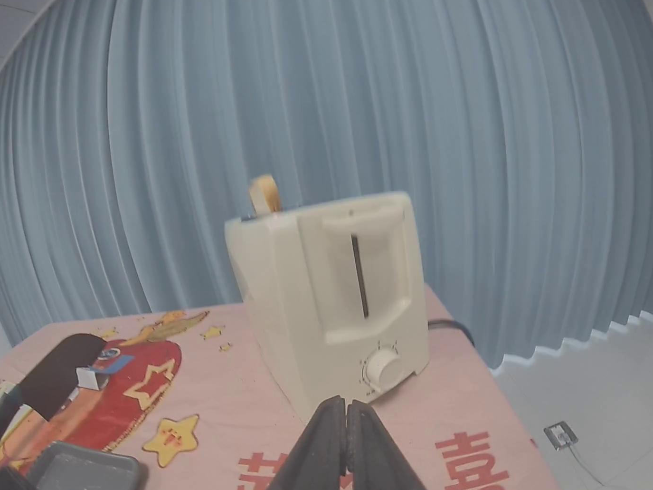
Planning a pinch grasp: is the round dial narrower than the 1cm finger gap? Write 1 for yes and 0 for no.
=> 0
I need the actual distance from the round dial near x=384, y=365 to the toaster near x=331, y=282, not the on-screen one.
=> Approximately 7.1cm
